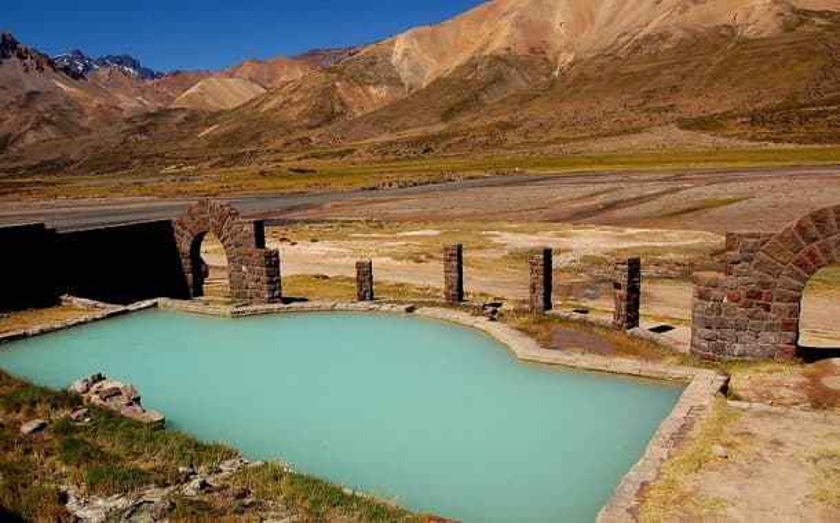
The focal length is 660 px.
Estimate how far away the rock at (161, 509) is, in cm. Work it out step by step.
Edge pixels: (169, 498), (152, 519)
Physical size ≈ 34.2 cm
Size in pixels = sqrt((169 - 152)^2 + (519 - 498)^2) = 27 px
Distance = focal length * physical size / size in pixels = 660 * 34.2 / 27 = 836.0 cm
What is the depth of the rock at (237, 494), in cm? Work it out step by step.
Edge pixels: (223, 495), (250, 491)
Physical size ≈ 36.0 cm
Size in pixels = sqrt((250 - 223)^2 + (495 - 491)^2) = 27 px
Distance = focal length * physical size / size in pixels = 660 * 36.0 / 27 = 880.0 cm
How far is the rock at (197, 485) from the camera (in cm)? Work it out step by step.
Edge pixels: (184, 493), (209, 481)
Physical size ≈ 37.2 cm
Size in pixels = sqrt((209 - 184)^2 + (493 - 481)^2) = 28 px
Distance = focal length * physical size / size in pixels = 660 * 37.2 / 28 = 876.9 cm
